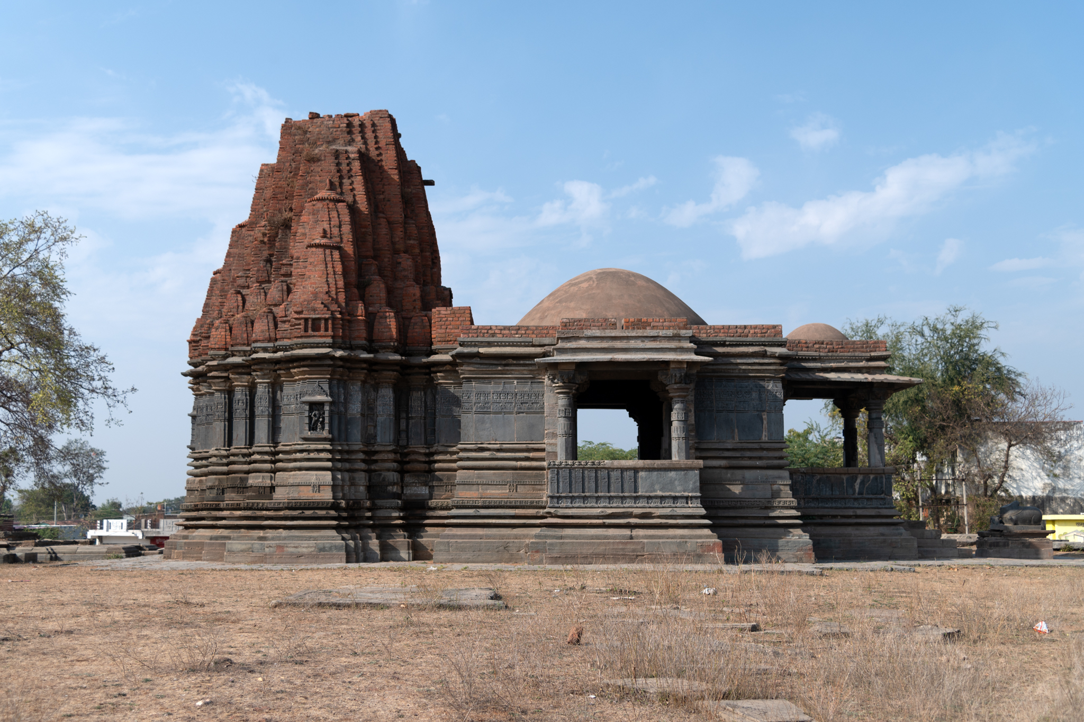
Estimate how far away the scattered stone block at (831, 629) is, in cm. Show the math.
Endpoints: (812, 629), (849, 629)
Physical size ~ 33.7 cm
Size in pixels = 849 - 812 = 37 px
Focal length ~ 940 px
Distance = focal length * physical size / size in pixels = 940 * 33.7 / 37 = 856.2 cm
